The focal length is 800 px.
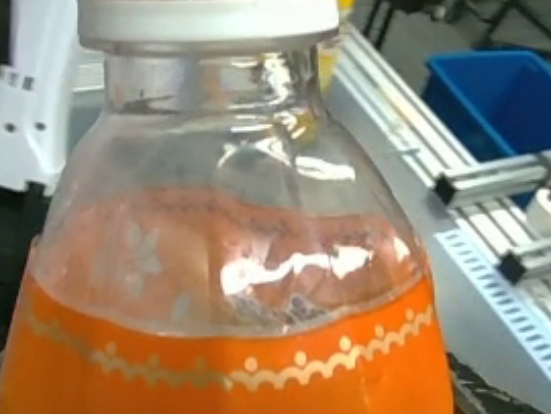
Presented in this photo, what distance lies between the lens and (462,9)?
3.003 metres

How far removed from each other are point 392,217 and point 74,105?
2.462 feet

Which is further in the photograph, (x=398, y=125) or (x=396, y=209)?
(x=398, y=125)

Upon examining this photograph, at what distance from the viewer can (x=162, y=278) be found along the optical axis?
0.082 metres

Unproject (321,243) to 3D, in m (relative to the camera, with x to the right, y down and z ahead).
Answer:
(0.005, 0.004, 0.087)

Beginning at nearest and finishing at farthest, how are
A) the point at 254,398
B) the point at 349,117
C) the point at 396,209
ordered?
the point at 254,398 → the point at 396,209 → the point at 349,117

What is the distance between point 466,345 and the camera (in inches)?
28.08

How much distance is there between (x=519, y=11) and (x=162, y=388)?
3.266 metres

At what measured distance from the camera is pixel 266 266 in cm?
8.3

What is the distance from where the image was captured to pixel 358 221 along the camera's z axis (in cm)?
9.1

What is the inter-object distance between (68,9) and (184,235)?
0.415m

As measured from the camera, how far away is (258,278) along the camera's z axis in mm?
82

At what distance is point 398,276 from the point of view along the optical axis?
9.1 centimetres

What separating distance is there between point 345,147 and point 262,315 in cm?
2.7

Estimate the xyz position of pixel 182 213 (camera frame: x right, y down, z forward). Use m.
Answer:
(-0.010, 0.001, 0.085)

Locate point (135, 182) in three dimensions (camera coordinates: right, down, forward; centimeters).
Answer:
(-1.6, -0.3, 8.8)

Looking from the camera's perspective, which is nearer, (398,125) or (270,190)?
(270,190)

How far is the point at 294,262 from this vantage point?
0.084 meters

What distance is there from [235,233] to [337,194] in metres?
0.014

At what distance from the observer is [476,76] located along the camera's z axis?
6.051 feet

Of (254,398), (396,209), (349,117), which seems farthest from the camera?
(349,117)

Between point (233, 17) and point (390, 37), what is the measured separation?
268.5 centimetres
